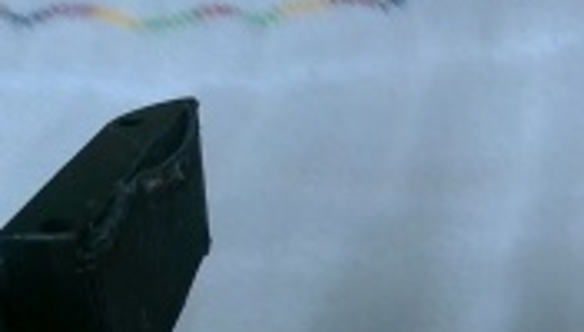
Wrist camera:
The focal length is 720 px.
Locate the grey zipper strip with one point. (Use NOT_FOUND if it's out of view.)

NOT_FOUND

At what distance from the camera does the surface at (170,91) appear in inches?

7.3

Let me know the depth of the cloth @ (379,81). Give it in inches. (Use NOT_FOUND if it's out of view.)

6.9

